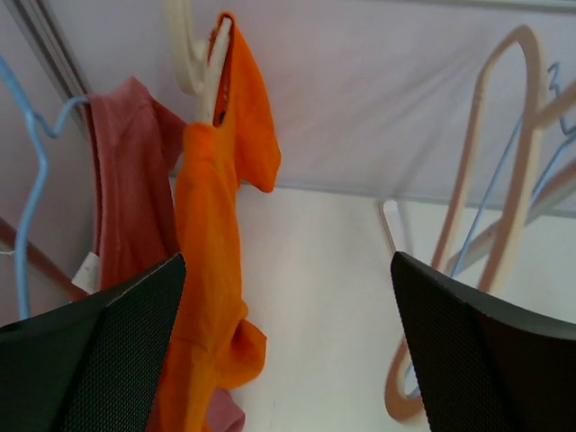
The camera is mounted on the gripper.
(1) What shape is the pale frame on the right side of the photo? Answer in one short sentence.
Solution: It is a long, narrow loop with rounded ends.
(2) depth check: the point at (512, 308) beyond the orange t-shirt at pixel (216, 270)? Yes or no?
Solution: no
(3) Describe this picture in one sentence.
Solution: Two black gripper fingers reach towards a rack with pale looped frames and blue hooks, where orange and dusty-pink cloth hangs on the left in front of a white surface and a grey wall.
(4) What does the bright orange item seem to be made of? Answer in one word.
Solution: Fabric
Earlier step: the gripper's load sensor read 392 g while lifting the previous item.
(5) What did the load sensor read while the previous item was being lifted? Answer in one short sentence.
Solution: The load sensor read 392 g.
